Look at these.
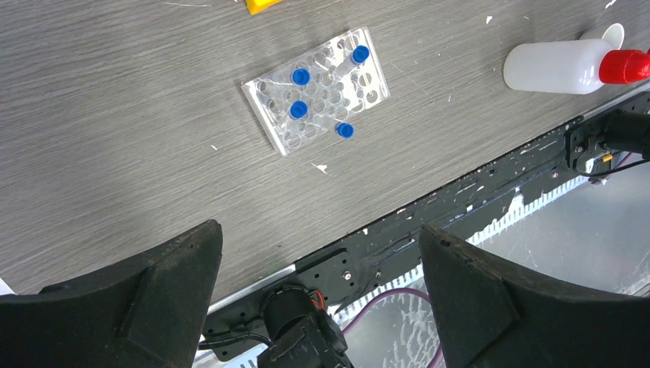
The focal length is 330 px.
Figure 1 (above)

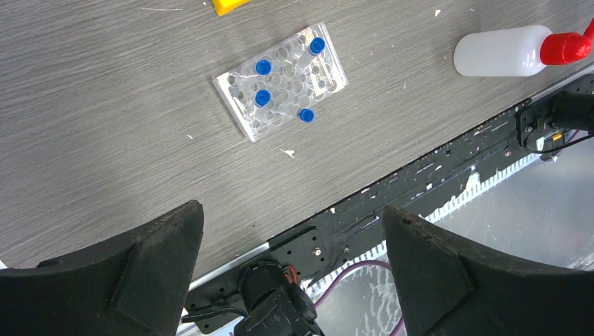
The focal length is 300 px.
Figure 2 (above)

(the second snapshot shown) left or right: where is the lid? Right
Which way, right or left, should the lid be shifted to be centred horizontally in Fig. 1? Left
